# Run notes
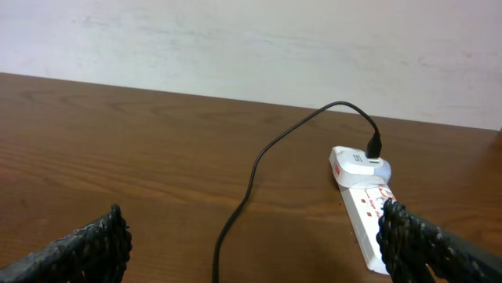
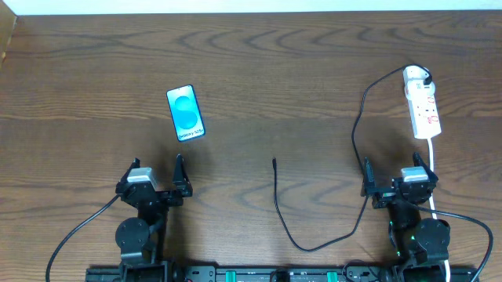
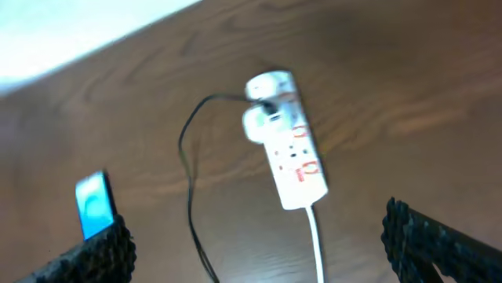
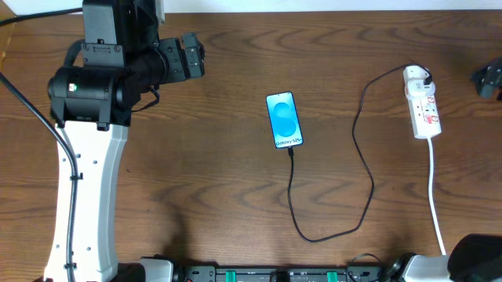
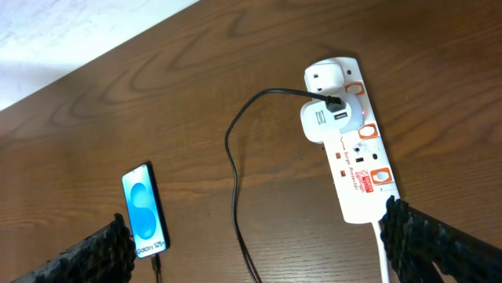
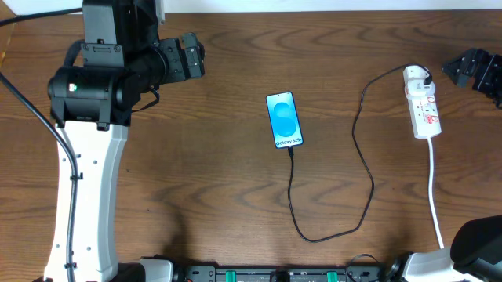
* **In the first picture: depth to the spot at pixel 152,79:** 615 millimetres.
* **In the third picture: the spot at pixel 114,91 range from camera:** 513 millimetres.
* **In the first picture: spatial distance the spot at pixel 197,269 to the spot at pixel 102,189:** 177 millimetres.
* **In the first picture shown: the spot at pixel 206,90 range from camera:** 620 millimetres.
